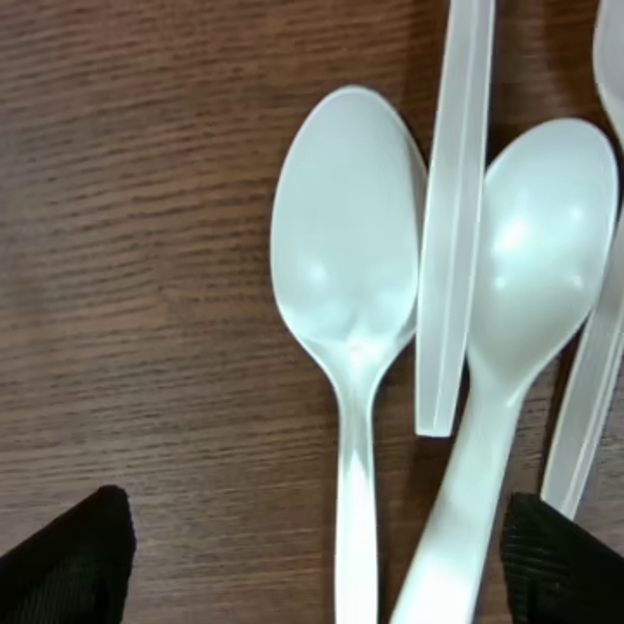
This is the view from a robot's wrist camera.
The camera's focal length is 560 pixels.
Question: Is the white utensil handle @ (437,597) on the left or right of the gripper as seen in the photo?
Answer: right

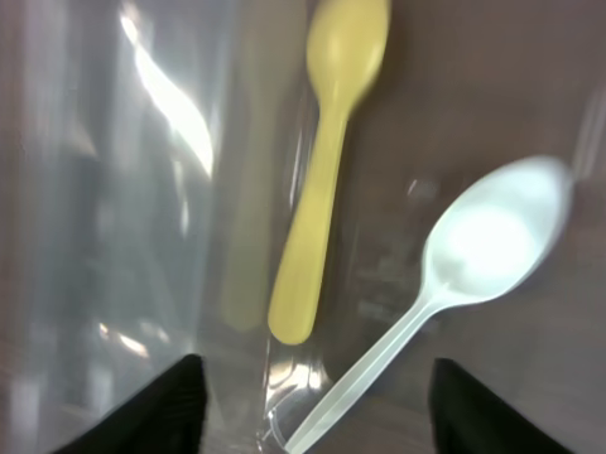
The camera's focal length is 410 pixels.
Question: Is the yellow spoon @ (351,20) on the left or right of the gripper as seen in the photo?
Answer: right

